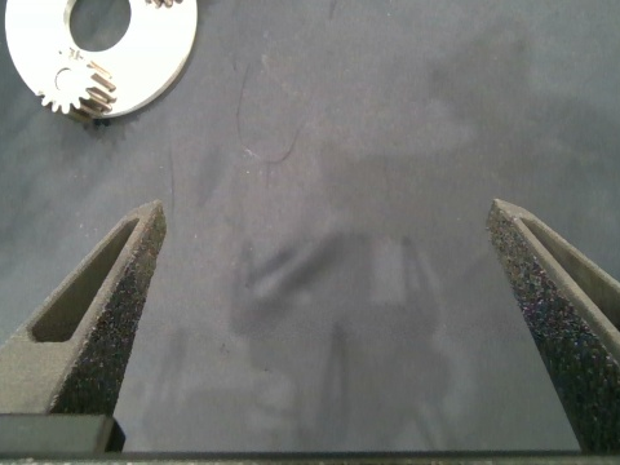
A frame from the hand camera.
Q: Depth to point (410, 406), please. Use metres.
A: About 0.270 metres.
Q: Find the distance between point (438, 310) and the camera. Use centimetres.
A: About 27.0 centimetres.
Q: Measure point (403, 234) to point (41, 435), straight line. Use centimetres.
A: About 23.6 centimetres.
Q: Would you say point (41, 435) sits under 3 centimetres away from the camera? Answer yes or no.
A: No.
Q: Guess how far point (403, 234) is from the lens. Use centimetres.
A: About 27.2 centimetres.
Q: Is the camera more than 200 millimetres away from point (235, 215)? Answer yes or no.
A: Yes.
